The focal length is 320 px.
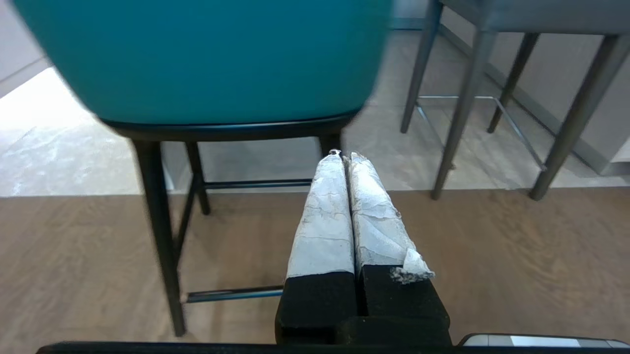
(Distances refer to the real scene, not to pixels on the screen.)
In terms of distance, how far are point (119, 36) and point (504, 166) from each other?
51.64 inches

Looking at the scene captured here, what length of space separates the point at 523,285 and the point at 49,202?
1460 mm

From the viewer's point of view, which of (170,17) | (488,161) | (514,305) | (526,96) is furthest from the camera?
(526,96)

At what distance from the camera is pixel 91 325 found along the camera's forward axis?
2.457ft

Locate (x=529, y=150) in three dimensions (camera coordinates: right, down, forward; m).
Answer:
(0.735, -0.105, 1.082)

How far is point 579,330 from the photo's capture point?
76.2 centimetres

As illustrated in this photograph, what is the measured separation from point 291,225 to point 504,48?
1514mm

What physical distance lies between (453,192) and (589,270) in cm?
42.3

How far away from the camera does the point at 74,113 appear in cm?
146.0

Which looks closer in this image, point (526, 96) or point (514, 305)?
point (514, 305)

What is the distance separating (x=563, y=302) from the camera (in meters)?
0.815

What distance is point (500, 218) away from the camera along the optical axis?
3.366 ft

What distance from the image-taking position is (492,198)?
43.12 inches

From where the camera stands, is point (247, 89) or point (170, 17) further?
point (247, 89)

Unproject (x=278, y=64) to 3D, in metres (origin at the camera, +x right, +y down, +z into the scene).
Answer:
(-0.037, -0.119, 0.325)

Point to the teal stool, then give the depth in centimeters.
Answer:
(206, 64), 31.4 centimeters

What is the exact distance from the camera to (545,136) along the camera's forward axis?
138.2 centimetres

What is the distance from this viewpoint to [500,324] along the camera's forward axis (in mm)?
769
